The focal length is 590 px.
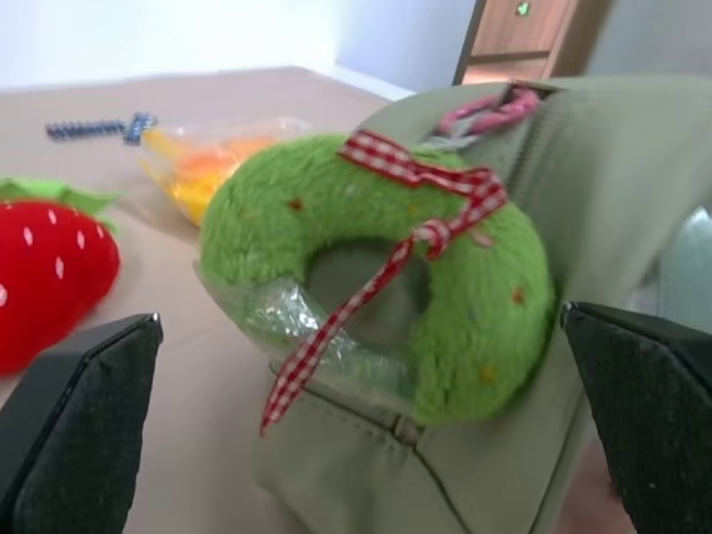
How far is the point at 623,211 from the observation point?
0.117 metres

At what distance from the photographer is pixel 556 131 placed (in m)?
0.127

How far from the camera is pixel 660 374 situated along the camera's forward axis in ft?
0.257

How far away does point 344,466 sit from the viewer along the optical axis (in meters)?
0.154

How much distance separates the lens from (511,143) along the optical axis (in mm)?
128

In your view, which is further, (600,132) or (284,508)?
(284,508)

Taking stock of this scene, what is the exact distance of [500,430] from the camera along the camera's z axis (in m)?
0.120

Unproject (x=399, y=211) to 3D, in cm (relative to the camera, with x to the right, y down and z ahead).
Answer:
(0.8, -1.1, 11.7)

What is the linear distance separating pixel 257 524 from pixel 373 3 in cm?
88.5

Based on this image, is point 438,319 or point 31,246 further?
point 31,246

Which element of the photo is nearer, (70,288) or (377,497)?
(377,497)

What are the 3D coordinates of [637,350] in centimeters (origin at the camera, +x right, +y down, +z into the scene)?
(3.9, 1.2, 8.4)

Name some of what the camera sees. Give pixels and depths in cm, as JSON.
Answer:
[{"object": "green plush keychain", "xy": [432, 275], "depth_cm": 11.6}]

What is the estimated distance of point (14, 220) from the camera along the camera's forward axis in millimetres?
234

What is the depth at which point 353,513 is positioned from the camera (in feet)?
0.512

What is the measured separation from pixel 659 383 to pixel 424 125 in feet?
0.250

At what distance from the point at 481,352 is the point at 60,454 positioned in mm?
73
